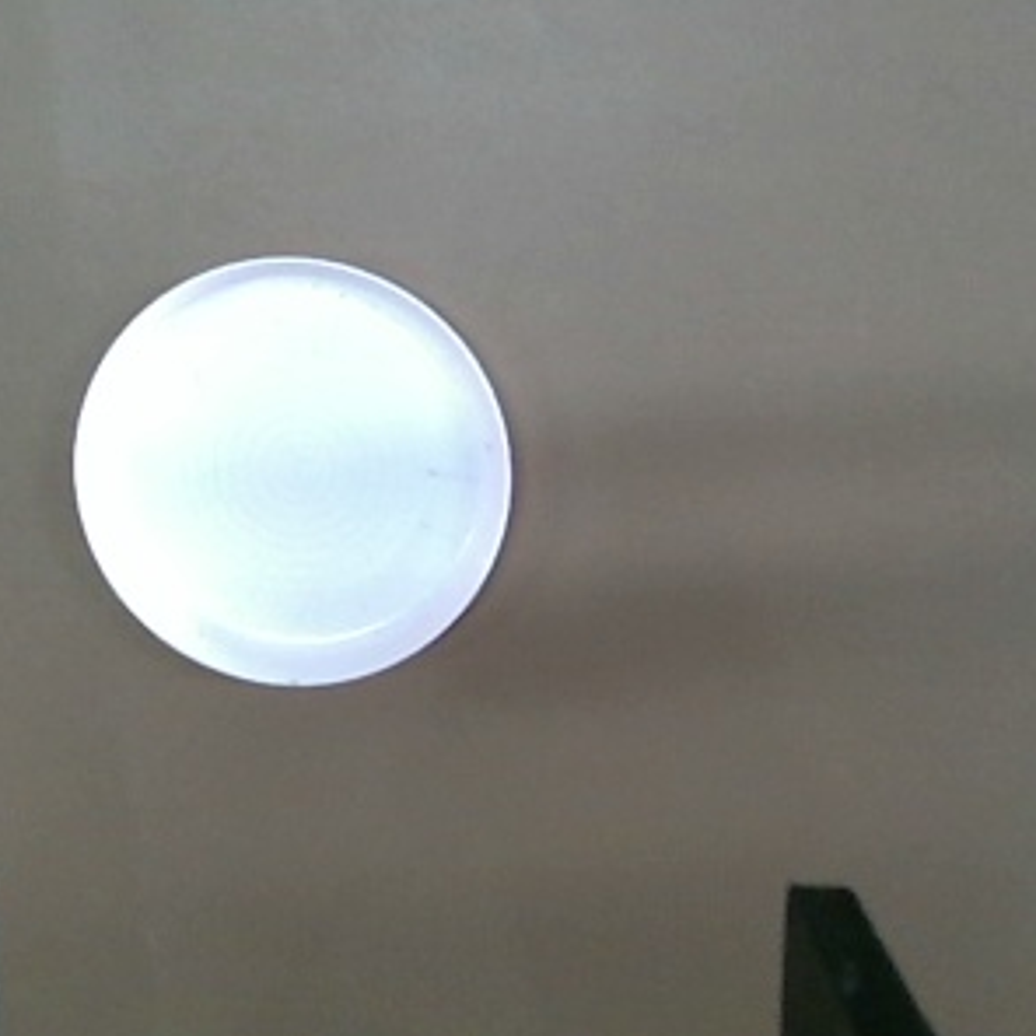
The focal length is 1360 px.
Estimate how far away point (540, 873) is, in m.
0.616
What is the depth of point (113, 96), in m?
0.565
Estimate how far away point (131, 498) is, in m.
0.585
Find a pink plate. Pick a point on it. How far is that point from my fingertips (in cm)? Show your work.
Where the fingertips would meet: at (398, 916), depth ≈ 16.4 cm
Pink plate: at (292, 474), depth ≈ 58.5 cm
Ahead = object depth - fingertip depth = 58.5 - 16.4 = 42.1 cm
Right of the fingertips ≈ -7.4 cm
Down from the fingertips ≈ -3.8 cm
Total distance = √(ahead² + right² + down²) = √(42.1² + (-7.4)² + (-3.8)²) = 42.9 cm
